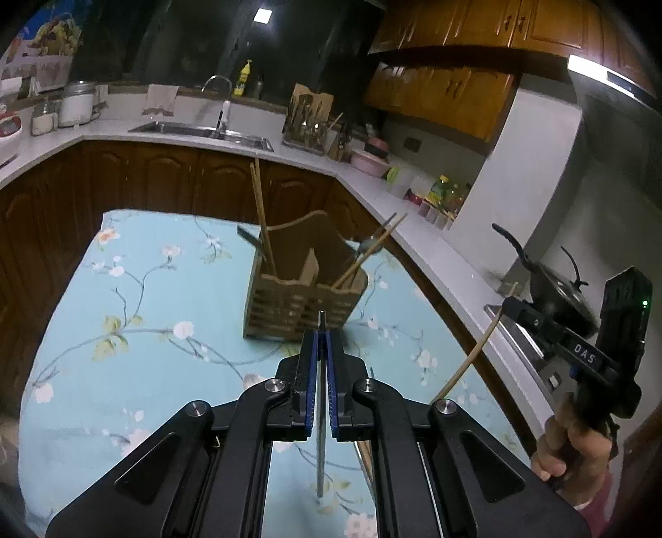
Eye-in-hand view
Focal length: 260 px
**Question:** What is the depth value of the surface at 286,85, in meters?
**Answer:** 1.455m.

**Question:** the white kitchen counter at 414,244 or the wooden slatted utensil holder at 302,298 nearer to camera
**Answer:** The wooden slatted utensil holder.

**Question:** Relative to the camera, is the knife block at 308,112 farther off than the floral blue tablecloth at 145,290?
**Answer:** Yes.

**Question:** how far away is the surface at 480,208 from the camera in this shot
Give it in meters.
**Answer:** 0.837m.

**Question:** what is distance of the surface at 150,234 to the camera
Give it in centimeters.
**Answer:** 44.7cm.

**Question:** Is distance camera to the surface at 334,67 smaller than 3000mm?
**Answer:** Yes.

